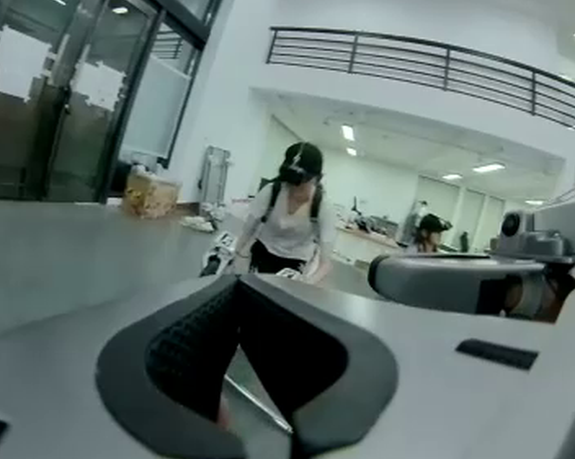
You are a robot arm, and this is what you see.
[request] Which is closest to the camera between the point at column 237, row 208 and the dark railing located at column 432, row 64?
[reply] dark railing located at column 432, row 64
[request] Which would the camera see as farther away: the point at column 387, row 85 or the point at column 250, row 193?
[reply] point at column 250, row 193
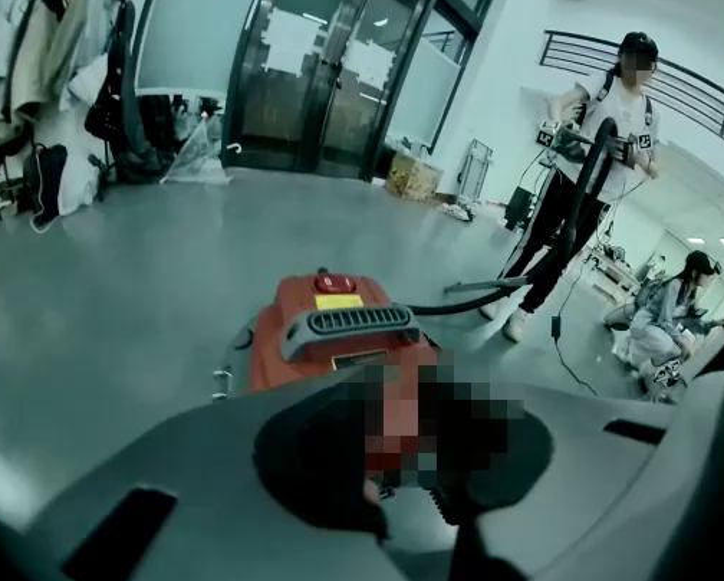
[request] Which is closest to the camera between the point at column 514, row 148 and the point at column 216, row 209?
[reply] point at column 216, row 209
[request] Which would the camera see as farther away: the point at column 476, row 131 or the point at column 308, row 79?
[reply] point at column 476, row 131
